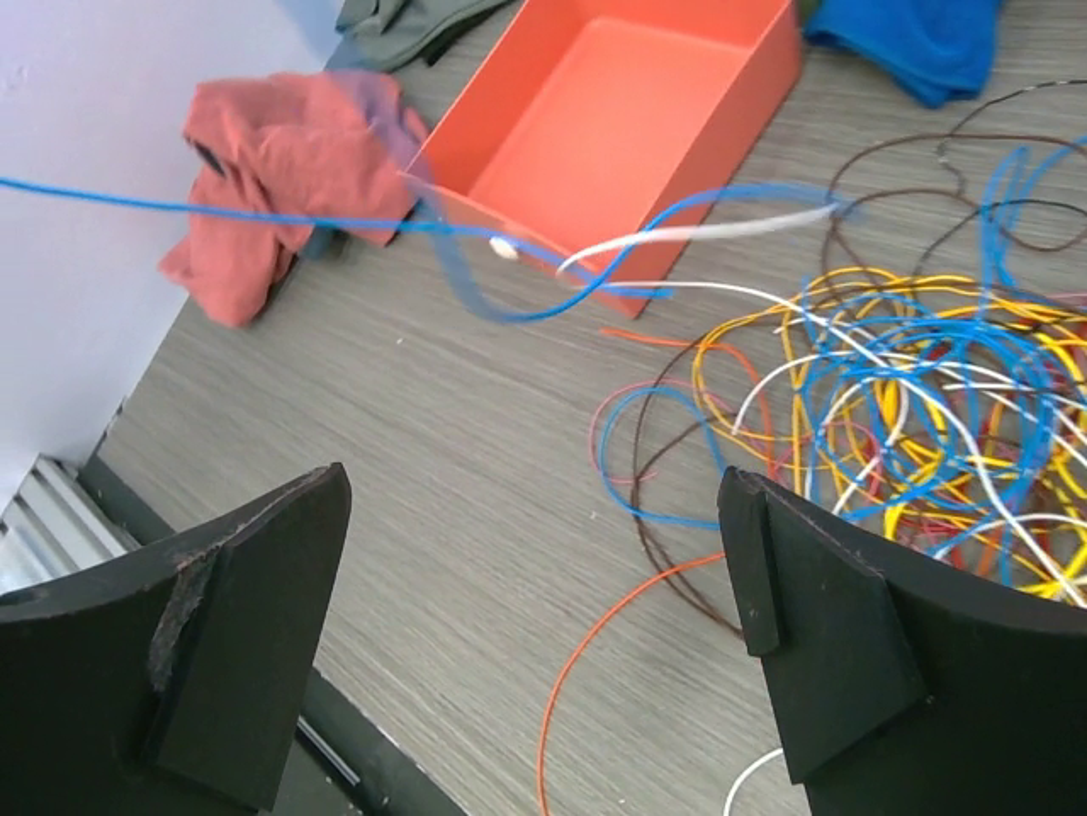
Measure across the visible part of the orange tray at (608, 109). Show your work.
Real size ~ 21.2 cm
Edges: (437, 128), (763, 128)
Apparent size = 763 - 437 = 326 px
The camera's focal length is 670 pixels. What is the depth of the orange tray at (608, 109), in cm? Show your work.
Depth = focal length * real size / apparent size = 670 * 21.2 / 326 = 43.6 cm
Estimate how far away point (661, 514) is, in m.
0.361
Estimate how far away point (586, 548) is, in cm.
37.4
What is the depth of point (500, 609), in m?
0.386
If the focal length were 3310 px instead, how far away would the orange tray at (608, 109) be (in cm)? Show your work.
Depth = focal length * real size / apparent size = 3310 * 21.2 / 326 = 215.3 cm
